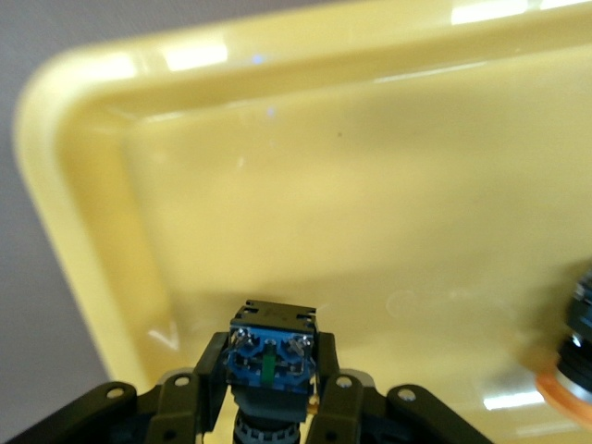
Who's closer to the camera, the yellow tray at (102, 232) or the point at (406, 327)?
Looks like the yellow tray at (102, 232).
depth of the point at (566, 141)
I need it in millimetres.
I'd estimate 161 millimetres.
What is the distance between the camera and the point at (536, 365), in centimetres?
About 20.3 centimetres from the camera.
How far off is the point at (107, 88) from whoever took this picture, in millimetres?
120 millimetres, roughly.
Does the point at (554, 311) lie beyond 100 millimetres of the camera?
Yes.
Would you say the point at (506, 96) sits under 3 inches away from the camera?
No.
